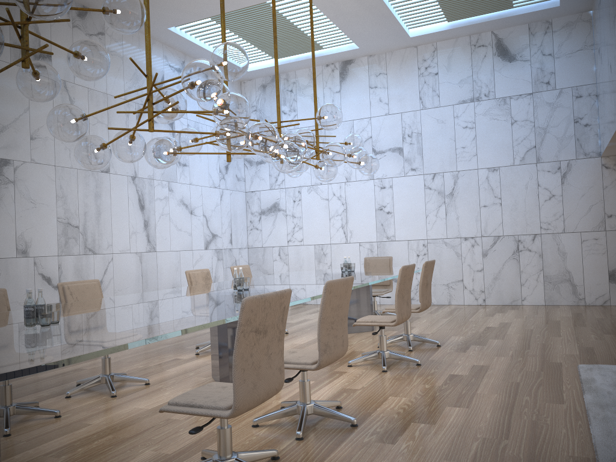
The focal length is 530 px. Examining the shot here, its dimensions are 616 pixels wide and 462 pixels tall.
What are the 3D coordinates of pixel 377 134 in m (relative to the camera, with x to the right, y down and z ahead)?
(1.39, -1.93, 10.64)

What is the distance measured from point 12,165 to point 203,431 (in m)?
4.95

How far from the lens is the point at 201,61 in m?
3.54

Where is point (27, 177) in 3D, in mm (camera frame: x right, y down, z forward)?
(-3683, -699, 7001)

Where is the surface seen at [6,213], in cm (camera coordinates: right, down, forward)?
(-379, -22, 671)

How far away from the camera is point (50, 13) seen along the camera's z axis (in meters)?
2.57

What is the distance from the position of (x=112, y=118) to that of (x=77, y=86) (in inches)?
29.5

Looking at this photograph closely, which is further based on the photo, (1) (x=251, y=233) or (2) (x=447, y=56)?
(1) (x=251, y=233)

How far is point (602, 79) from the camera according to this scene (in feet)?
26.4

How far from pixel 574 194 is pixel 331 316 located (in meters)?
7.25

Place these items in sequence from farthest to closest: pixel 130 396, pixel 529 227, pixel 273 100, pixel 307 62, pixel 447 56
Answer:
pixel 273 100, pixel 307 62, pixel 447 56, pixel 529 227, pixel 130 396

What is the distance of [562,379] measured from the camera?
4.48 meters

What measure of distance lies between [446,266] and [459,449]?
719 centimetres

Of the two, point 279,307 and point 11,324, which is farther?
point 11,324

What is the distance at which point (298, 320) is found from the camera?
8891mm

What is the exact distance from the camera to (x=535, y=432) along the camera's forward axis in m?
3.31

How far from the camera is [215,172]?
10897mm

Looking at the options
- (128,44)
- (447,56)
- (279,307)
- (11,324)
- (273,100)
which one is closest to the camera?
(279,307)

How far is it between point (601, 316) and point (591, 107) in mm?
3619

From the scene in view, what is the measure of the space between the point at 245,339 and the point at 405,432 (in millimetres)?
1479

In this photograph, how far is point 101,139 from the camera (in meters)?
4.27

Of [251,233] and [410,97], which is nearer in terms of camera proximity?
[410,97]

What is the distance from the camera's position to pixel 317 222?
11.2 m
